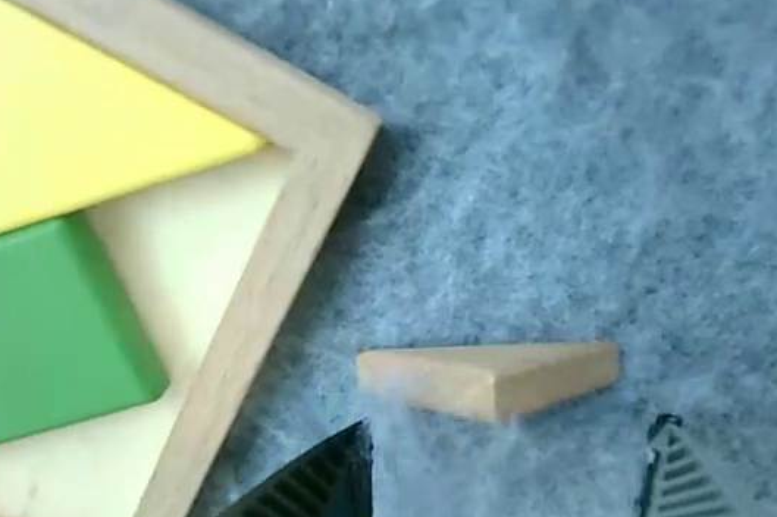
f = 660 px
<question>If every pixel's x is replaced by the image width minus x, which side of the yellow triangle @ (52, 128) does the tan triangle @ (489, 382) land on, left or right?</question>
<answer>left</answer>
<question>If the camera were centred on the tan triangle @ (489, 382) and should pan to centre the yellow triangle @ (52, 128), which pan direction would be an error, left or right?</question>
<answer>right</answer>
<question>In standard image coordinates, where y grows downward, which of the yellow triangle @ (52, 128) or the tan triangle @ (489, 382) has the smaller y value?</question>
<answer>the yellow triangle</answer>
